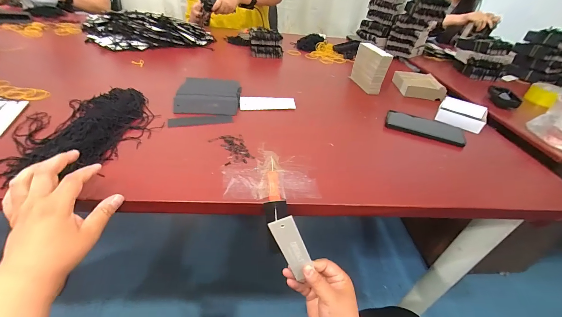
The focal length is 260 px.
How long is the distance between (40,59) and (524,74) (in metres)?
1.514

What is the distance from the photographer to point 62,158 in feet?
1.051

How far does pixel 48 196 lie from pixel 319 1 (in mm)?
1874

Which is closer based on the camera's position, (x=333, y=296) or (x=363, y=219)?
(x=333, y=296)

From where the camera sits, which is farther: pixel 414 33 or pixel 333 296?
pixel 414 33

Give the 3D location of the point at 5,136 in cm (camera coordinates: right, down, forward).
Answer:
(-46.5, -3.8, 44.1)

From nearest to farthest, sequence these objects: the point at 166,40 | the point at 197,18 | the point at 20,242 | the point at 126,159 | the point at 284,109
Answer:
the point at 20,242
the point at 126,159
the point at 284,109
the point at 166,40
the point at 197,18

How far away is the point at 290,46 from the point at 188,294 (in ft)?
3.345

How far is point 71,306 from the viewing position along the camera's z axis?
0.870 metres

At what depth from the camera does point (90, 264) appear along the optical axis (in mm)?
927

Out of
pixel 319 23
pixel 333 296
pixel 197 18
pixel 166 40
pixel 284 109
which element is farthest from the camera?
pixel 319 23

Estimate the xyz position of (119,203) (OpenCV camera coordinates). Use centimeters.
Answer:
(-21.3, 5.9, 34.5)

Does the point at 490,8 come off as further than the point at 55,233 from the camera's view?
Yes

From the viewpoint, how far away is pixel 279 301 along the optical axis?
899mm

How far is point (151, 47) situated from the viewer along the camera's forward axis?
2.809 ft

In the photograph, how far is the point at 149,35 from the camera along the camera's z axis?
2.847 ft

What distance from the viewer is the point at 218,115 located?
0.556m

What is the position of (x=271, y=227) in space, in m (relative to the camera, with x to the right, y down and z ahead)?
(-0.011, 0.087, 0.330)

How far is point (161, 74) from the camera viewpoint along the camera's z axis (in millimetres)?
870

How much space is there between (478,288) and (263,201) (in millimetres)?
1324

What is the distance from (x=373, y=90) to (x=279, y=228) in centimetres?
52.9

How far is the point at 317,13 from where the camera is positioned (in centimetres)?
177.3

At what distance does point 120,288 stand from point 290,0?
1843mm
